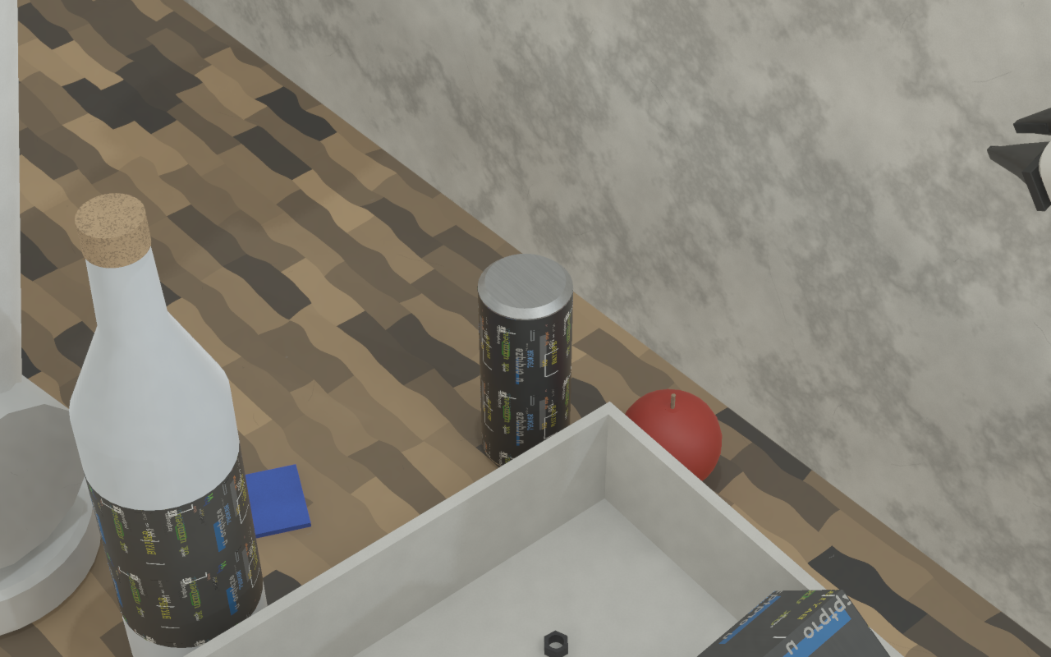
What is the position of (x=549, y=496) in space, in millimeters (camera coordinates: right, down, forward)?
(14, 94, 991)

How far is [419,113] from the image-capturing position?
1.62 metres

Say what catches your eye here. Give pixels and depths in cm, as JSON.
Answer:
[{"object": "tile", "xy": [277, 501], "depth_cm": 103.1}, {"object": "nut", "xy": [558, 639], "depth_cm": 95.7}]

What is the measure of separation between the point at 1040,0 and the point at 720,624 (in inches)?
15.82

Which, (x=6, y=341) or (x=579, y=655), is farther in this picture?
(x=579, y=655)

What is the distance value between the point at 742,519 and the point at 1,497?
1.270ft

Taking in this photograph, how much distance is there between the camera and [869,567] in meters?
1.00

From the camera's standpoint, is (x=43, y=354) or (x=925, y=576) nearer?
(x=925, y=576)

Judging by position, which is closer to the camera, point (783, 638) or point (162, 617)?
point (783, 638)

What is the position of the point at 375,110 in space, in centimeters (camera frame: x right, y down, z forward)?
(-14.3, -20.8, 168.4)

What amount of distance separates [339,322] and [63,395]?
17.9 cm

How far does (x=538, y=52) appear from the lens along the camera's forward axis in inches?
56.24

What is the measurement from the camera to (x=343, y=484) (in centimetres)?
104.5

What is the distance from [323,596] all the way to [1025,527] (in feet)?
1.87

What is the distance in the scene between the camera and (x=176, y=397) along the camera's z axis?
80.6cm

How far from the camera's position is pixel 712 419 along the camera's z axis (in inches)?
40.08

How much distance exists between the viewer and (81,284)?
1.17m

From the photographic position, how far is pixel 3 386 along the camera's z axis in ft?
2.97
